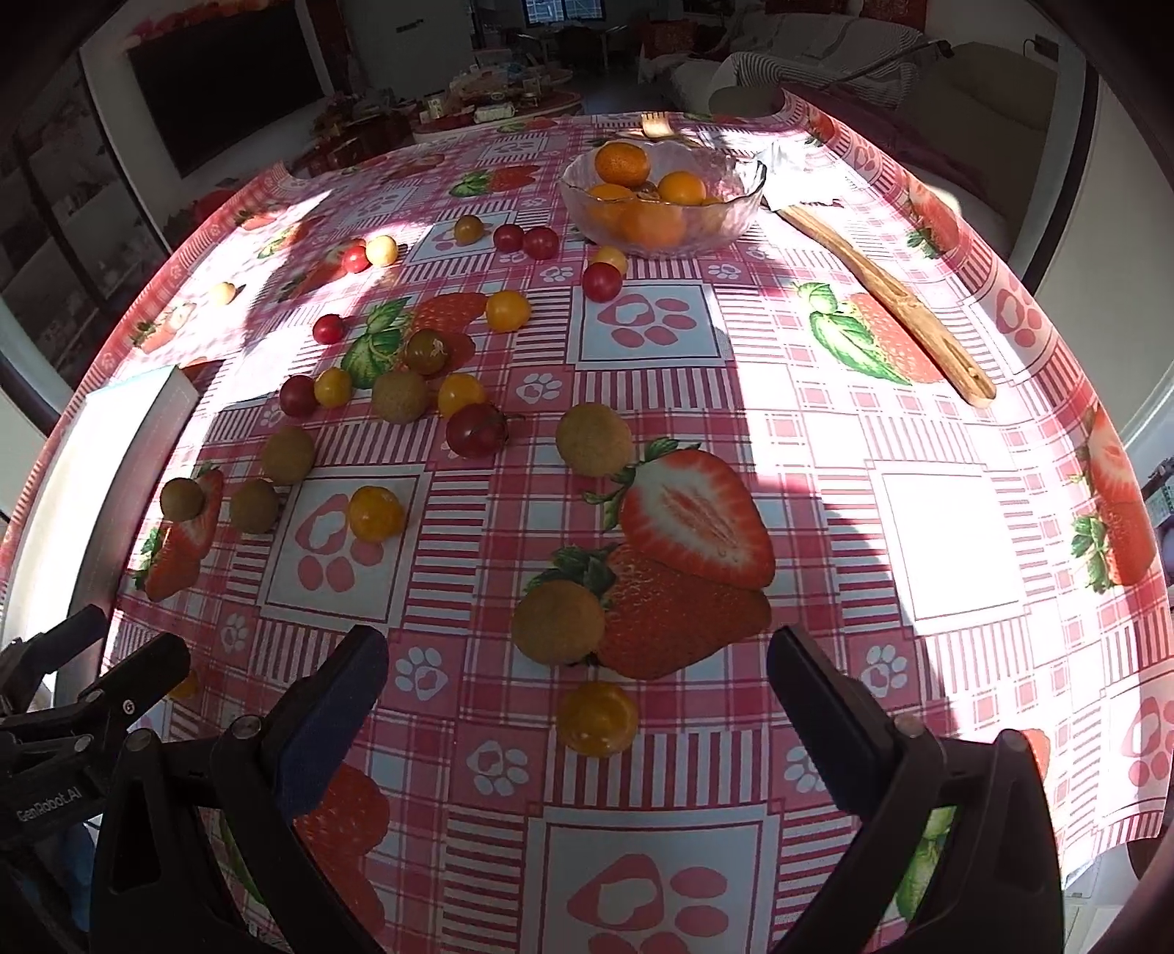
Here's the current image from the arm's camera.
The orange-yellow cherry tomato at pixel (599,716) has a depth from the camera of 110 millimeters.
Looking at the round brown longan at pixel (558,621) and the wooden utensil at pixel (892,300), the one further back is the wooden utensil.
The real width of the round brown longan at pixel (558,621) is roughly 26 millimeters.
